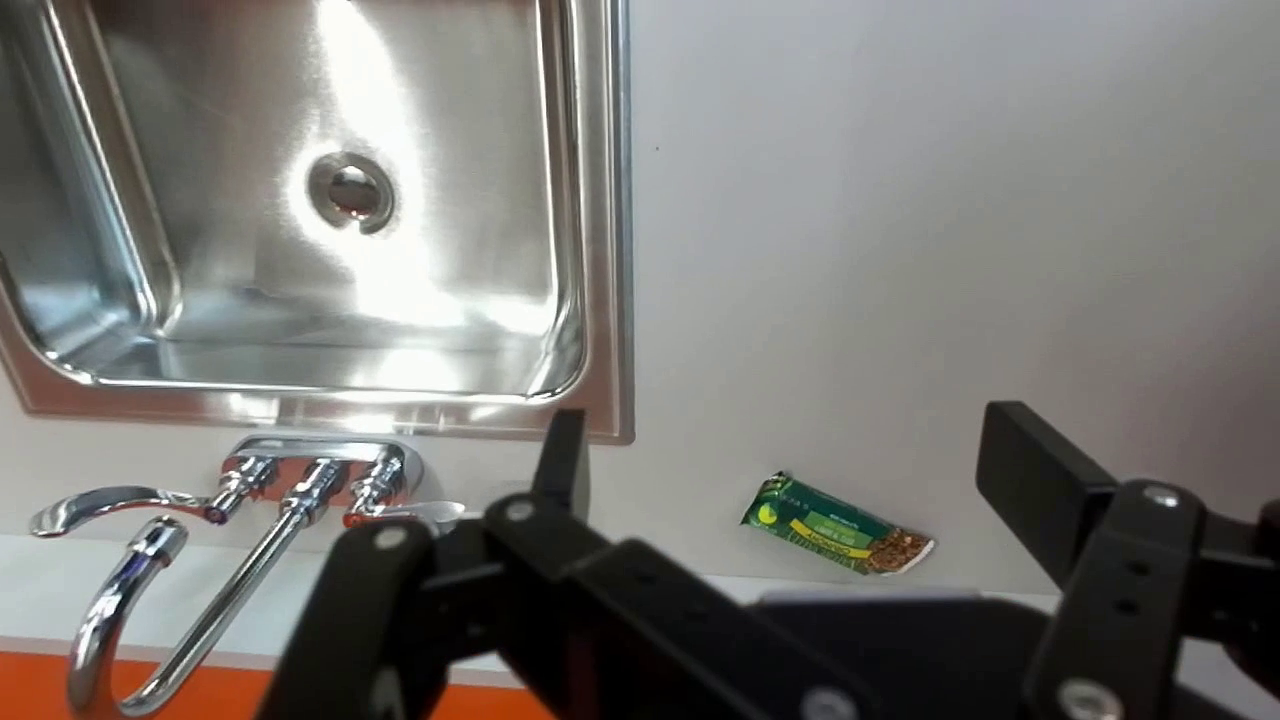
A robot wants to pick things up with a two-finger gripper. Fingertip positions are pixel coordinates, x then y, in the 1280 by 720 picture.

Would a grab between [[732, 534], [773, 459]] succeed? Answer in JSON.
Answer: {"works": false, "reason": "slips"}

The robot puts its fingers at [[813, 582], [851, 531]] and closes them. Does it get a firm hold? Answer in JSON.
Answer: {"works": false, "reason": "finger_hits_object"}

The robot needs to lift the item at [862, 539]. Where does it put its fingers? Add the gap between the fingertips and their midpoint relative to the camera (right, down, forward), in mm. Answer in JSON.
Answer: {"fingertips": [[792, 558], [847, 478]], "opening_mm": 85, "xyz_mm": [129, 126, 547]}

